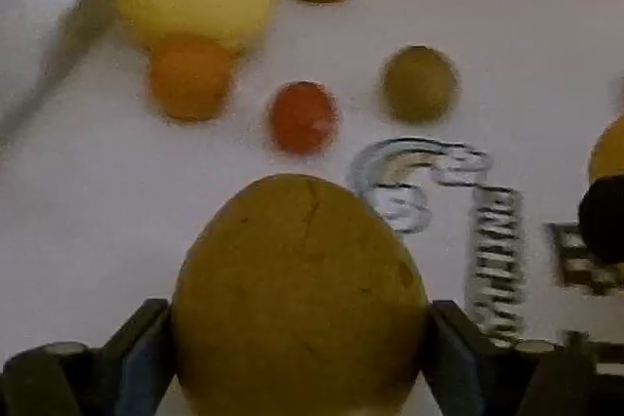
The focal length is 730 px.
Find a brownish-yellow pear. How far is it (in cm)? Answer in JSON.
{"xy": [300, 328], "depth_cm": 12.6}
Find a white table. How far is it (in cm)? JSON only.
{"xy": [586, 11], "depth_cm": 35.2}
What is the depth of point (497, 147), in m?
0.26
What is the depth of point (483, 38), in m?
0.32
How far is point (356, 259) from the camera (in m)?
0.14
